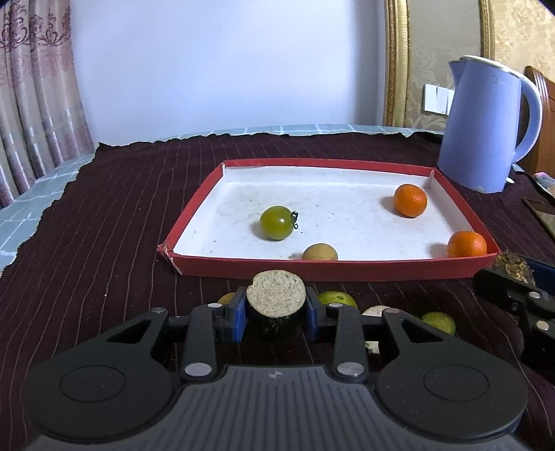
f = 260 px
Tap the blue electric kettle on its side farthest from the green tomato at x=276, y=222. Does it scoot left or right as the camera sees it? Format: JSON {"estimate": "left"}
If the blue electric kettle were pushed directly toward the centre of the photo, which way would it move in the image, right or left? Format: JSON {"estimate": "left"}
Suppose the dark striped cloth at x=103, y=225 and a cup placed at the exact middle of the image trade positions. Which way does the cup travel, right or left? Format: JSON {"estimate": "left"}
